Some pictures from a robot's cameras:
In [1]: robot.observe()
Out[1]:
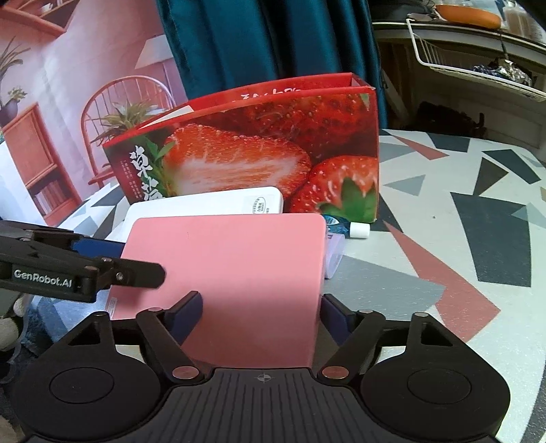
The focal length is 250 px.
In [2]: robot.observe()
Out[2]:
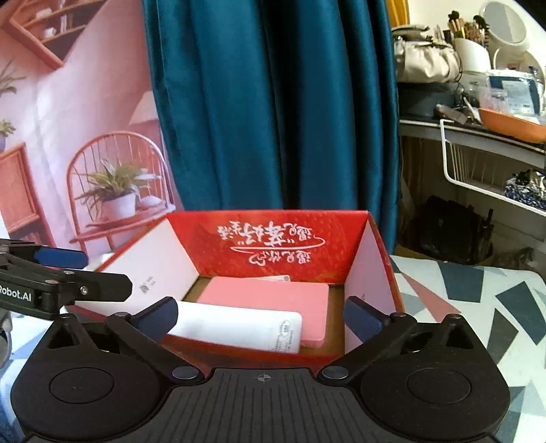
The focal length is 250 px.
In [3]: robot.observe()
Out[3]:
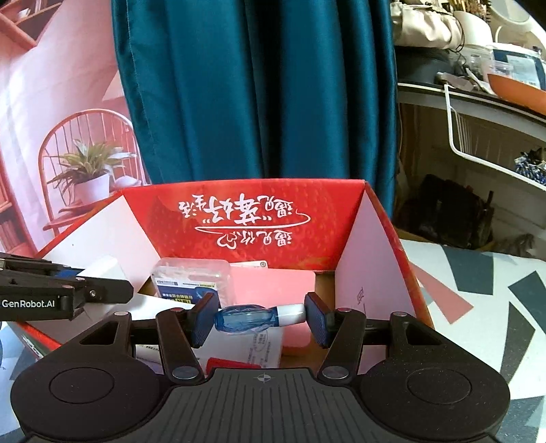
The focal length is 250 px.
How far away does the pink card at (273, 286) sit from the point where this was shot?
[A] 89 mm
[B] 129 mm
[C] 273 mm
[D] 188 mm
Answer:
C
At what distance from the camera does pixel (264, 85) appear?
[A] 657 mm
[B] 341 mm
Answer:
B
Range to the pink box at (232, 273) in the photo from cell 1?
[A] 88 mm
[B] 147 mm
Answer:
B
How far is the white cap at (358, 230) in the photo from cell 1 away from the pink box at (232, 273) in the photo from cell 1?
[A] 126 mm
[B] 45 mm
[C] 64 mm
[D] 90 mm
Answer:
A
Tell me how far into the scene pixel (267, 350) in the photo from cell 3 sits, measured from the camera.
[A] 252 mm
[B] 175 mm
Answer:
B
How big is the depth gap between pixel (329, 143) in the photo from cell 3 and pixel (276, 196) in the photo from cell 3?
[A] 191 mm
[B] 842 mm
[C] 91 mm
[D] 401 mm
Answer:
C
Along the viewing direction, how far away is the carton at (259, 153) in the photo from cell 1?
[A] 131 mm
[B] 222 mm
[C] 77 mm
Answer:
B
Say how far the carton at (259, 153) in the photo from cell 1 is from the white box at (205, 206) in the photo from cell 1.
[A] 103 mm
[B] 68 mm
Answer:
B
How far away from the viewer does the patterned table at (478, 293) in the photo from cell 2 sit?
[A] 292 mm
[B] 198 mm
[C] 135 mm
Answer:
A
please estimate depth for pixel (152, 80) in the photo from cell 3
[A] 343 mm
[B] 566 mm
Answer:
A
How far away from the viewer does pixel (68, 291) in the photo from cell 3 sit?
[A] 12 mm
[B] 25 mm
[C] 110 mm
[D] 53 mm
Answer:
C
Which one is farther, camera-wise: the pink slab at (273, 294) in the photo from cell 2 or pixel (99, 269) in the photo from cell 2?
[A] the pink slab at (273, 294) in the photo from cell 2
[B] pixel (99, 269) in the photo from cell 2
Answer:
A
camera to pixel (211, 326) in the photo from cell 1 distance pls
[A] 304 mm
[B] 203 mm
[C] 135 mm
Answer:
C
